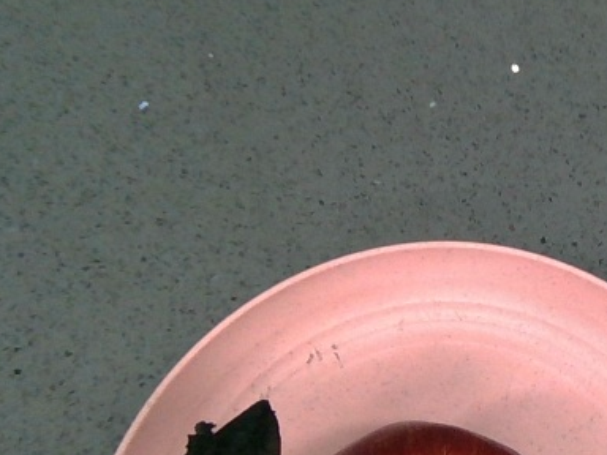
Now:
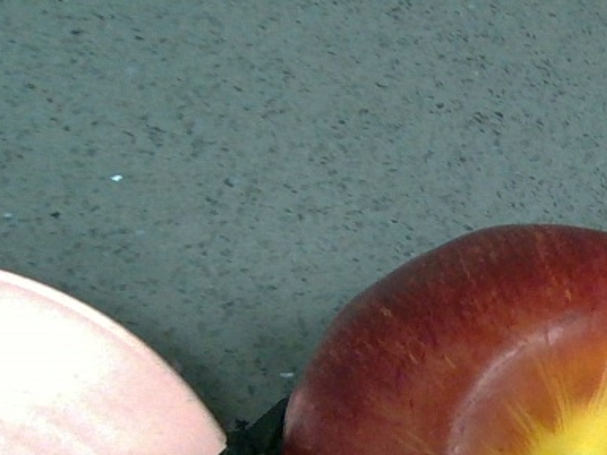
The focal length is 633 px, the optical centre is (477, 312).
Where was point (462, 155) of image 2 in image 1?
out of view
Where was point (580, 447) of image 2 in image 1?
moved
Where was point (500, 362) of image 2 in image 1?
moved
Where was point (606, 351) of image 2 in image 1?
moved
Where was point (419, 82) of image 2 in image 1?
out of view
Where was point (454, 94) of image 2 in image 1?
out of view
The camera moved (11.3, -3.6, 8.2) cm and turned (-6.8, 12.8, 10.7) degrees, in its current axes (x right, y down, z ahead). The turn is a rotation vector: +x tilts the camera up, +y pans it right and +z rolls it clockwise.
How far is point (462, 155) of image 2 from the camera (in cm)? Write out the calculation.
In image 1: out of view, so can't triangulate
Depth by eye ≈ 24.6 cm
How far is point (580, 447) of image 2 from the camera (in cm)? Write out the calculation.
In image 1: it moved, so can't triangulate
Depth by eye ≈ 7.4 cm
